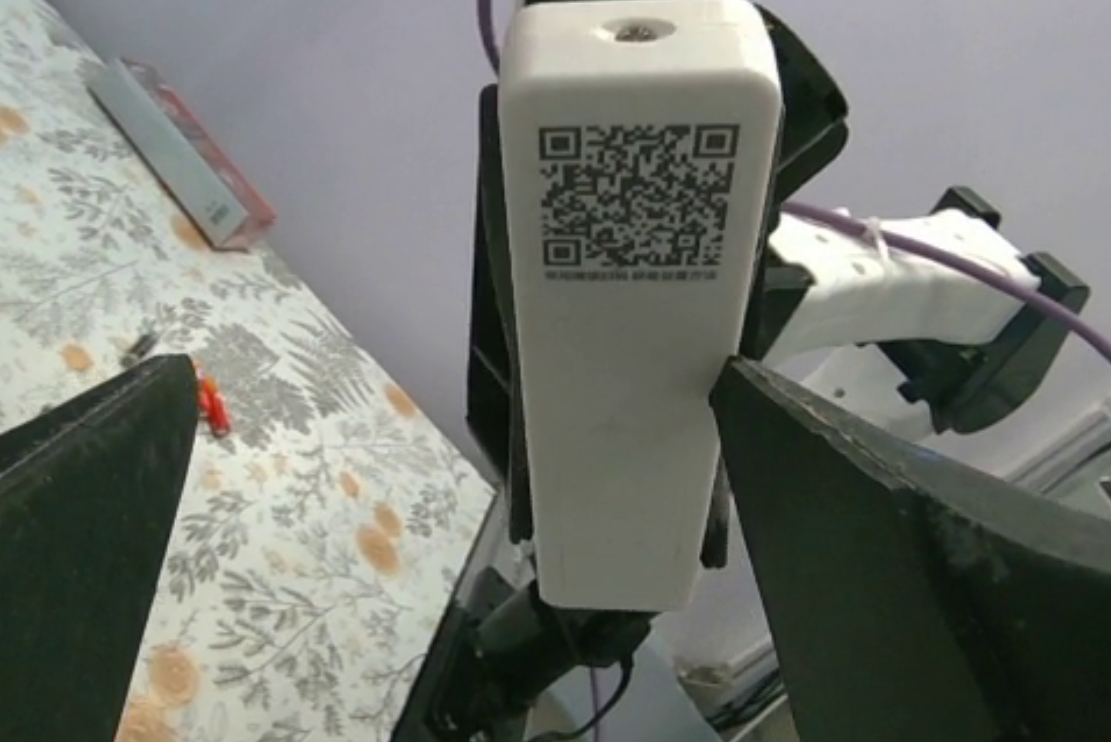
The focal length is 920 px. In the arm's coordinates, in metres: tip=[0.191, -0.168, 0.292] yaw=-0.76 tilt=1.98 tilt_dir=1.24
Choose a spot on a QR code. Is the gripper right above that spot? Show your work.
QR code: at (638, 198)
Spot straight below the gripper: below the picture
Offset right in the picture ≈ -0.008 m
Offset up in the picture ≈ -0.024 m (as if seen from straight overhead; perspective puts the point's pixel above the landing spot)
Picture right, in the arm's axes = (cos(yaw), sin(yaw)) = (cos(-0.76), sin(-0.76)) = (0.725, -0.689)
Picture up, in the arm's axes = (-sin(yaw), cos(yaw)) = (0.689, 0.725)
Move = offset right · picture right + offset up · picture up = -0.008 · (0.725, -0.689) + (-0.024) · (0.689, 0.725) = (-0.022, -0.012) m
Target = tip + move = (0.191, -0.168) + (-0.022, -0.012) = (0.169, -0.180) m
Distance to move = √((-0.022)² + (-0.012)²) = 0.025 m
Lined up (within 0.02 m)? 0.025 ≥ 0.02, so no
